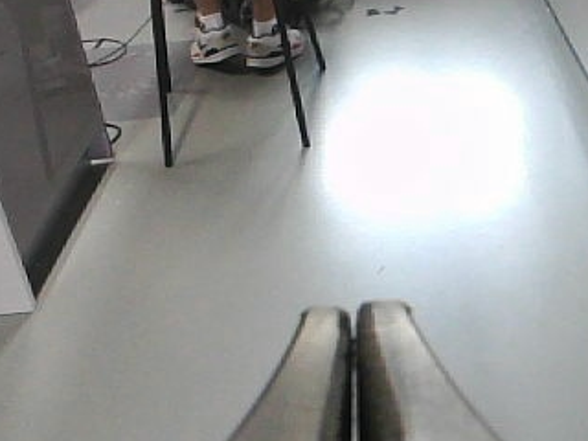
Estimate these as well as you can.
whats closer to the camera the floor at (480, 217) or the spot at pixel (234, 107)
That would be the floor at (480, 217).

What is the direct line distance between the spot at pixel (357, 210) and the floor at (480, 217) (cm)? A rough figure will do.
I get 26 centimeters.

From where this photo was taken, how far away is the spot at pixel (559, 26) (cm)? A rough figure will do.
The spot at pixel (559, 26) sits about 255 centimeters away.

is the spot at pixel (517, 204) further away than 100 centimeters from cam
yes

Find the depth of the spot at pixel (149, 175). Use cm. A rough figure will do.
Approximately 218 centimeters.

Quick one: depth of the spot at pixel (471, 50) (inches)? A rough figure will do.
I'd say 100 inches.

